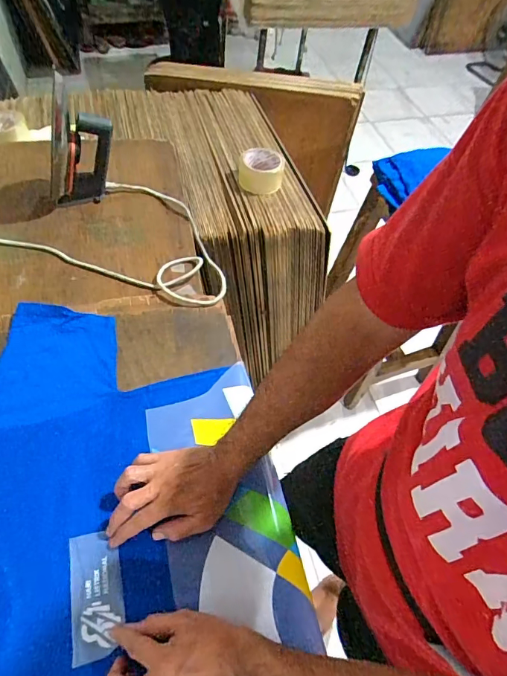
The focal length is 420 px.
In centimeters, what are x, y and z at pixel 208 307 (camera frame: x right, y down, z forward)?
(-7.6, -5.0, 70.6)

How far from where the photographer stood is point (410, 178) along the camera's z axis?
94.4 centimetres

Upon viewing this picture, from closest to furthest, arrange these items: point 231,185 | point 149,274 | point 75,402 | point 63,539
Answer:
point 63,539 → point 75,402 → point 149,274 → point 231,185

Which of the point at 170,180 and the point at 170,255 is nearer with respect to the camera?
the point at 170,255

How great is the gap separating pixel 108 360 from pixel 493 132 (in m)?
0.53

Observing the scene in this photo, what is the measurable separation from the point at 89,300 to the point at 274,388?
15.68 inches

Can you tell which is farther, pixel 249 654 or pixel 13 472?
pixel 13 472

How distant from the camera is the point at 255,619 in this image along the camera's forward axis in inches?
17.80

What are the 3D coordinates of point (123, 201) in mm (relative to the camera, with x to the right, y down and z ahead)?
(-257, -266, 824)

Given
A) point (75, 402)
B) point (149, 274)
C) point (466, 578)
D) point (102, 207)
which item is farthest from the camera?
point (102, 207)

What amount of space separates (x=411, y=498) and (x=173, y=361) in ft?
1.35

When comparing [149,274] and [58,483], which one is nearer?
[58,483]

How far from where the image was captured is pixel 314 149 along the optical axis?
1283mm

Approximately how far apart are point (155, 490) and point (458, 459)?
0.34 m

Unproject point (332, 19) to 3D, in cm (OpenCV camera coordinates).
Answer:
(26.4, -108.0, 149.3)

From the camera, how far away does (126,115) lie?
1.11 meters

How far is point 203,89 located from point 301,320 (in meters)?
0.68

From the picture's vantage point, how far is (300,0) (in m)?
1.41

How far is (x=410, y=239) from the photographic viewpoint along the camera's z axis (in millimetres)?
335

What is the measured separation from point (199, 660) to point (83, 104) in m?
1.23

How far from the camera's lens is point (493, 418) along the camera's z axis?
24.7 centimetres

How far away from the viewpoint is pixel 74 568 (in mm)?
467

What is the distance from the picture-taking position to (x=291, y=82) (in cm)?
120.0
